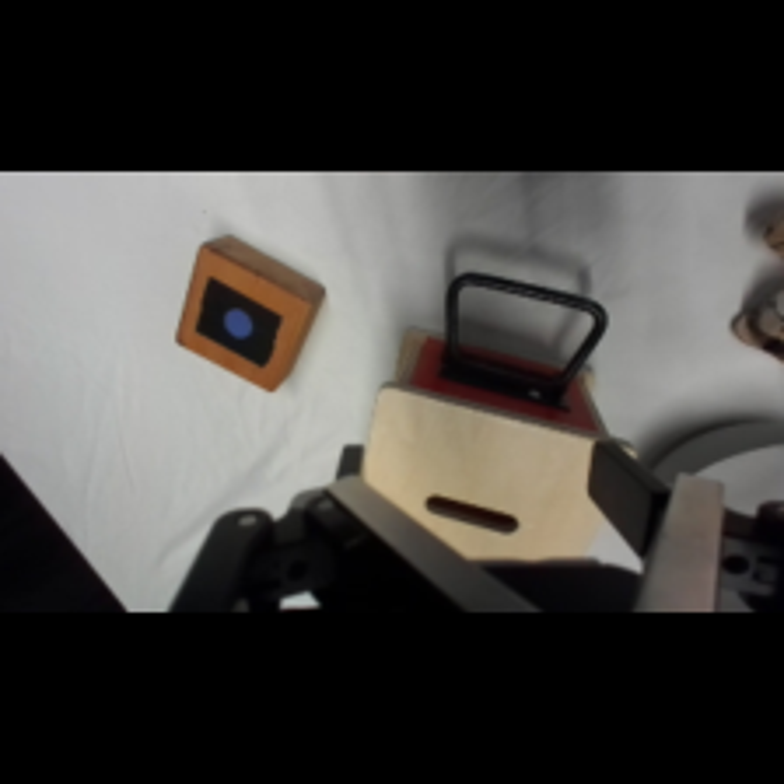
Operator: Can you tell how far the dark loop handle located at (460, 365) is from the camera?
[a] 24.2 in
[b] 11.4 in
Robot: b
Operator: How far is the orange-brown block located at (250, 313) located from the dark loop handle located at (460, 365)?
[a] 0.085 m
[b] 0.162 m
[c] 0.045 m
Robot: b
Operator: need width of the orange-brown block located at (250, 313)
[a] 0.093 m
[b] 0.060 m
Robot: a
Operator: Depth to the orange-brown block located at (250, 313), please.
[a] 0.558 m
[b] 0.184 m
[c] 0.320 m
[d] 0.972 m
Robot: c
